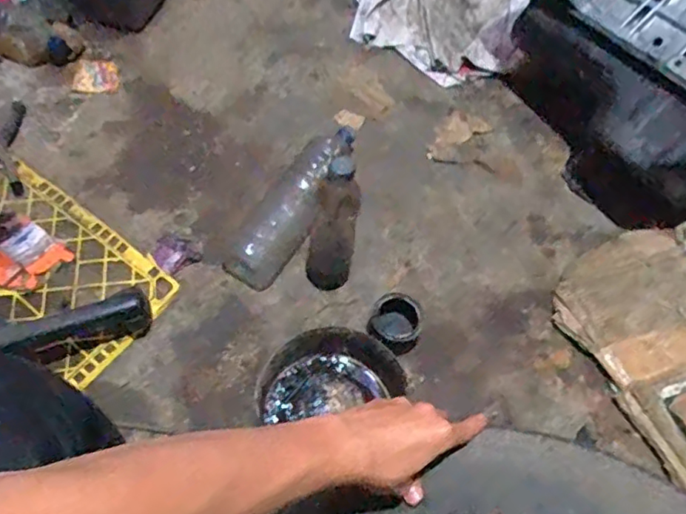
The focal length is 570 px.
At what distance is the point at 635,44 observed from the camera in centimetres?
85.6

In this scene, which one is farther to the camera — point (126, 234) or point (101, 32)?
point (101, 32)

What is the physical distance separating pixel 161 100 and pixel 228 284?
41.2cm

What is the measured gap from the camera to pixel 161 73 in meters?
1.06

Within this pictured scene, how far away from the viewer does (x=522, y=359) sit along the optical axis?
83.8 cm

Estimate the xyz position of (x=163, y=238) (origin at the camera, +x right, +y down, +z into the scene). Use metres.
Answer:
(-0.288, -0.030, 0.891)

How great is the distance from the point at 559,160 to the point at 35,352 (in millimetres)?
900

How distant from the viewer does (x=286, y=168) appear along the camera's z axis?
91.0 cm

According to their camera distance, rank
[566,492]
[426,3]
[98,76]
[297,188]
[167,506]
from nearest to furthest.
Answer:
[167,506], [566,492], [297,188], [98,76], [426,3]

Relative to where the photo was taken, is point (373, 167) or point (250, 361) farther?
point (373, 167)

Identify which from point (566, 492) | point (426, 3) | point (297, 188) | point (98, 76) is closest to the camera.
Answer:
point (566, 492)

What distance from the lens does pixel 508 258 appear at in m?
0.93

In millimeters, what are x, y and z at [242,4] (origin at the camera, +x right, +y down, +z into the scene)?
(-204, -509, 1132)

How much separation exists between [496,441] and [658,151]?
0.56m

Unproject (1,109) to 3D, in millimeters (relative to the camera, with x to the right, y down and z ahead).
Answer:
(-628, -271, 1007)

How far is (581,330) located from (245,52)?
790 mm

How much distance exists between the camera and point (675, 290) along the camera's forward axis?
2.939ft

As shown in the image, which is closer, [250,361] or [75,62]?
[250,361]

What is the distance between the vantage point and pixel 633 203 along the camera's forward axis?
2.927 feet

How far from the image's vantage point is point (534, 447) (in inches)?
19.46

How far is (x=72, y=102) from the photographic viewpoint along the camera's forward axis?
40.62 inches

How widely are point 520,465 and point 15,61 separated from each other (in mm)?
1133

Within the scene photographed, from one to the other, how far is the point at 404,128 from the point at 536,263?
33.9 centimetres
